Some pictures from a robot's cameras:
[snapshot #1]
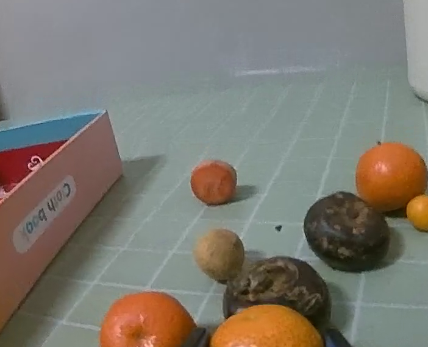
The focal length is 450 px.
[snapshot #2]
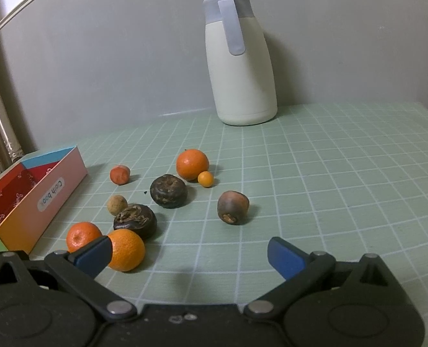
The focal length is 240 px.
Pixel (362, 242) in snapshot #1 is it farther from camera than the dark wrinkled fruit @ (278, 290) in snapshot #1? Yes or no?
yes
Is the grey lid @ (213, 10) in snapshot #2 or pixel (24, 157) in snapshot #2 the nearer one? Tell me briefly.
The grey lid @ (213, 10) in snapshot #2, it seems.
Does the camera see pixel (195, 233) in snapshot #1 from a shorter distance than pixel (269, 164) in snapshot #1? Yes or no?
yes
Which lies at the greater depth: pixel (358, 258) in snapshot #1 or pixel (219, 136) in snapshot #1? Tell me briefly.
Pixel (219, 136) in snapshot #1 is the more distant one.
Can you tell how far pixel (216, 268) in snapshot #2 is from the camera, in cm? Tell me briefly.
About 18.8 centimeters.
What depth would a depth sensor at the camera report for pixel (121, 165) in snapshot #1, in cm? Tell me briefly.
Roughly 39.3 centimeters from the viewpoint.
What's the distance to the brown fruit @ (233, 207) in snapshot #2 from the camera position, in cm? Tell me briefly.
22.1 centimeters or so.
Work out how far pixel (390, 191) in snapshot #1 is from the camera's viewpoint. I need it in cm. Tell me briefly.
That's 23.7 centimeters.
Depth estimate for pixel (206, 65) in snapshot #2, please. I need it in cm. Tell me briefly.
Somewhere near 54.2 centimeters.
